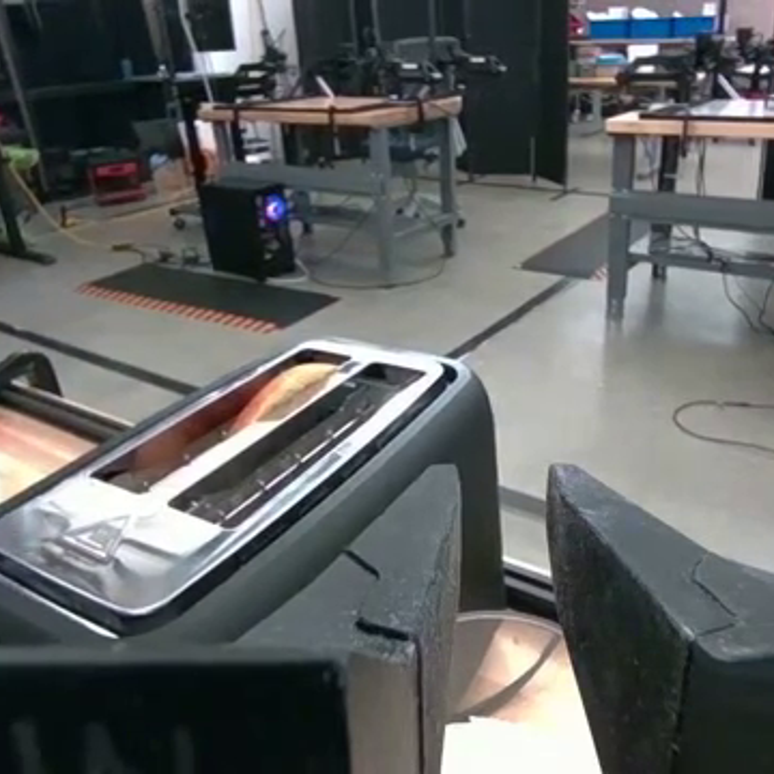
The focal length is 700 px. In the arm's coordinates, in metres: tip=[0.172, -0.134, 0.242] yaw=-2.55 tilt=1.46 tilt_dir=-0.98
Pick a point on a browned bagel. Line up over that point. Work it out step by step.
Browned bagel: pixel (276, 396)
Spot straight below the gripper: below the image
Offset right in the image ~ -0.096 m
Offset up in the image ~ 0.204 m
Image right, in the arm's axes = (cos(yaw), sin(yaw)) = (cos(-2.55), sin(-2.55)) = (-0.830, -0.558)
Image up, in the arm's axes = (-sin(yaw), cos(yaw)) = (0.558, -0.830)
Move = offset right * image right + offset up * image up = -0.096 * (-0.830, -0.558) + 0.204 * (0.558, -0.830) = (0.194, -0.116) m
Goal = tip + move = (0.172, -0.134) + (0.194, -0.116) = (0.366, -0.250) m
Length of the move = sqrt(0.194**2 + (-0.116)**2) = 0.226 m
Lined up before moving (within 0.02 m)? 0.226 >= 0.02, so no
